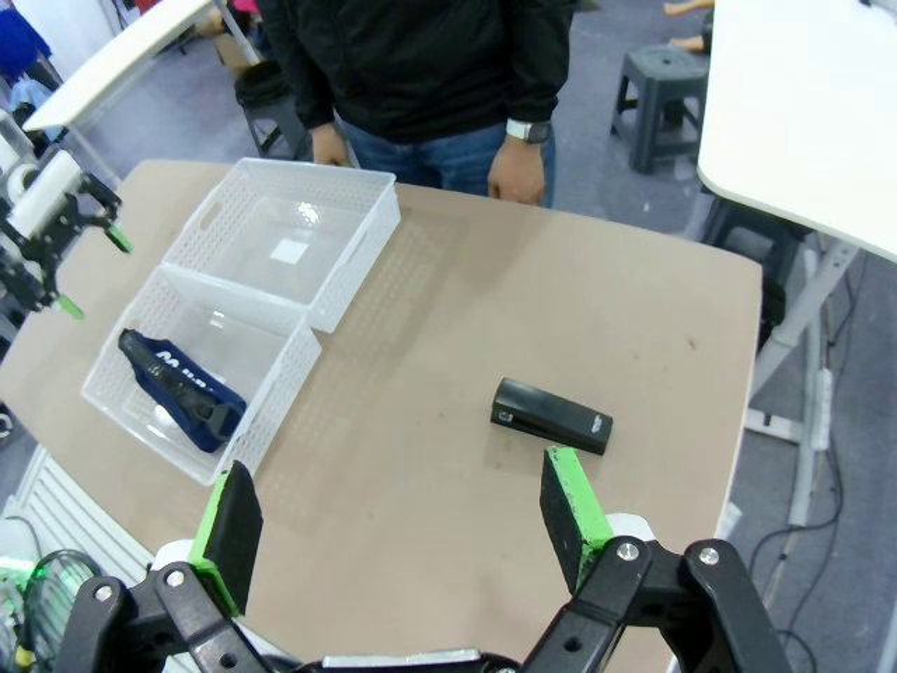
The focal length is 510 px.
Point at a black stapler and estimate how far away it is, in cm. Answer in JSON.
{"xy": [524, 407], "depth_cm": 45.8}
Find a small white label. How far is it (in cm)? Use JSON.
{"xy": [288, 251], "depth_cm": 68.2}
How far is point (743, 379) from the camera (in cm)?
47.5
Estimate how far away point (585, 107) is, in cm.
205.3
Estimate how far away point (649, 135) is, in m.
1.671
